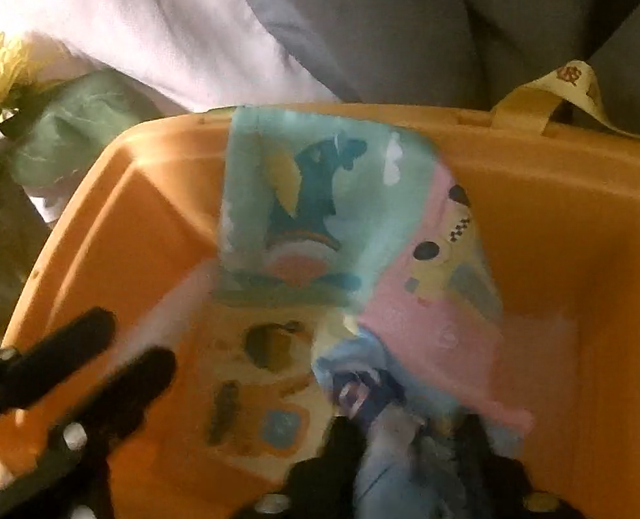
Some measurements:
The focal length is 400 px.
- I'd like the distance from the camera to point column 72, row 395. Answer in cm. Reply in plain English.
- About 16.6 cm.
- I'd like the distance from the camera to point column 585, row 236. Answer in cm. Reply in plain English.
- About 14.9 cm.
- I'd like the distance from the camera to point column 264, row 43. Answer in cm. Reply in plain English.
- About 24.2 cm.
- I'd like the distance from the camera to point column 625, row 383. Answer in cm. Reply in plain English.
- About 12.5 cm.
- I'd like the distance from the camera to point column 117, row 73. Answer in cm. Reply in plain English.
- About 21.2 cm.
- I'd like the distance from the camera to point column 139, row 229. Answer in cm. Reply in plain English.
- About 21.1 cm.
